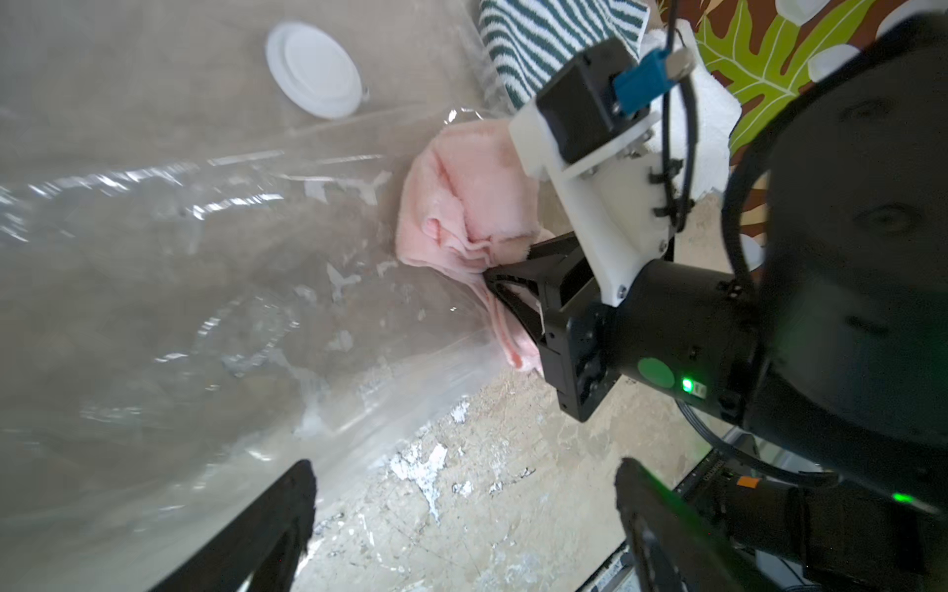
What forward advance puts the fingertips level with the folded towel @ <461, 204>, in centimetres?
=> Approximately 14.6 centimetres.
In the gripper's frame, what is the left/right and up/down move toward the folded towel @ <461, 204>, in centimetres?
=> 0.6 centimetres left and 4.0 centimetres up.
